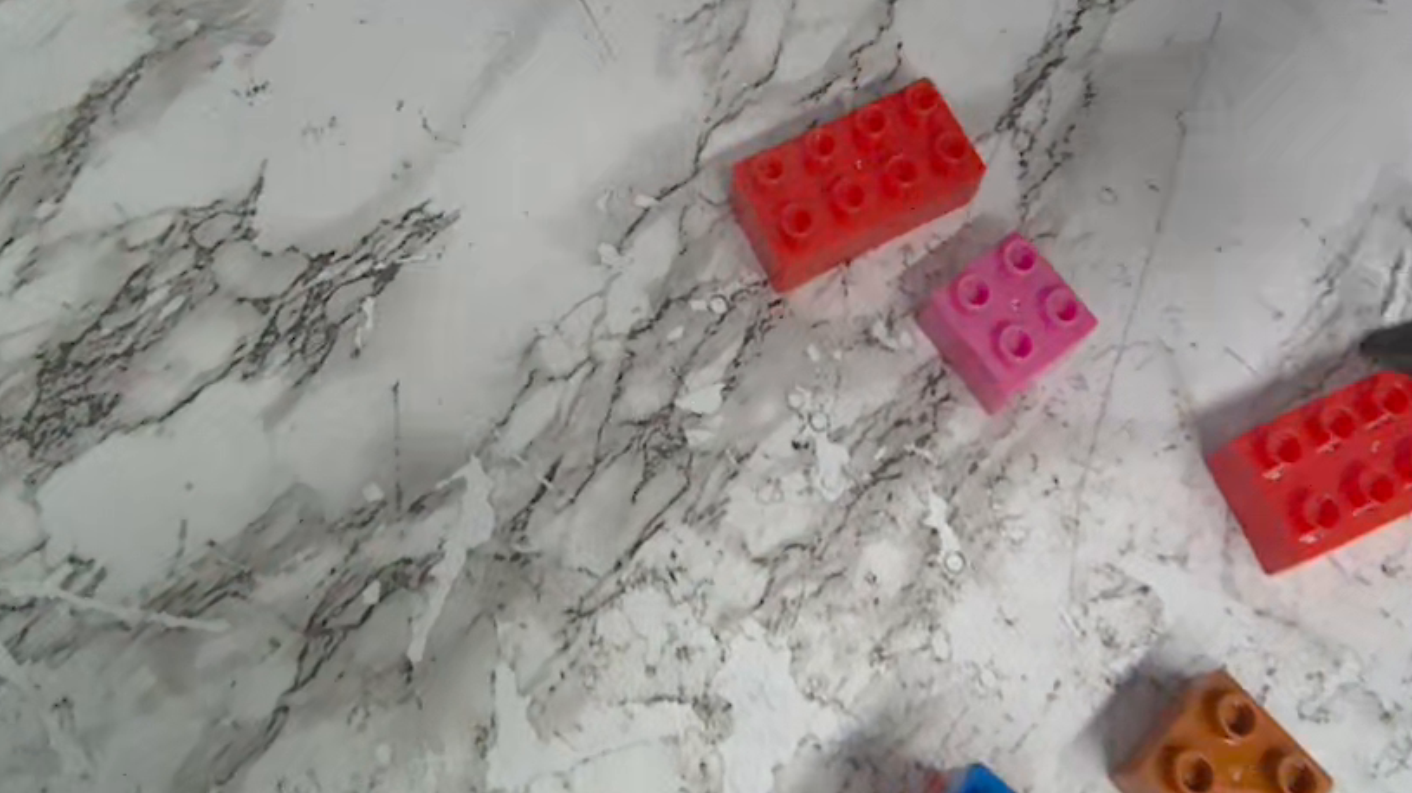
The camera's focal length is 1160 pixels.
how wide is the pink brick at <1007, 315>, more than 7 cm?
(A) Yes
(B) No
-> (B)
closer one? the orange brick at <1227, 778> / the pink brick at <1007, 315>
(A) the pink brick
(B) the orange brick
-> (B)
